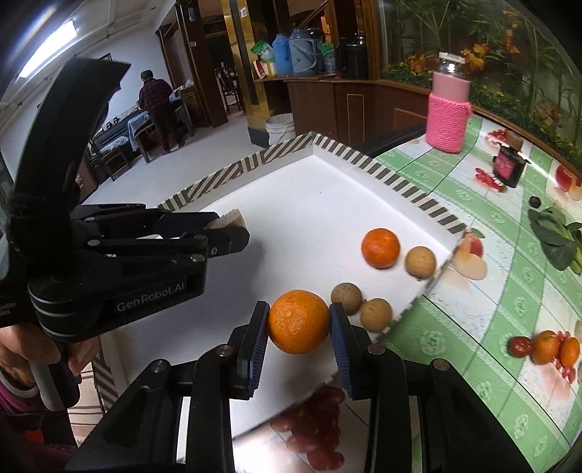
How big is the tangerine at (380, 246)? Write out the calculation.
Actual size ≈ 3.4 cm
Edge pixels: (380, 227), (380, 269)
Size in pixels = 269 - 227 = 42 px
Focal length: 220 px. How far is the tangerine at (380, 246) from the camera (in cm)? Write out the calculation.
Depth = focal length × actual size / size in pixels = 220 × 3.4 / 42 = 17.8 cm
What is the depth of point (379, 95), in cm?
102.9
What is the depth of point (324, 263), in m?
0.191
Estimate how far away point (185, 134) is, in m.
3.085
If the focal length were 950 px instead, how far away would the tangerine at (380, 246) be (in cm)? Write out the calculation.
Depth = focal length × actual size / size in pixels = 950 × 3.4 / 42 = 76.9 cm
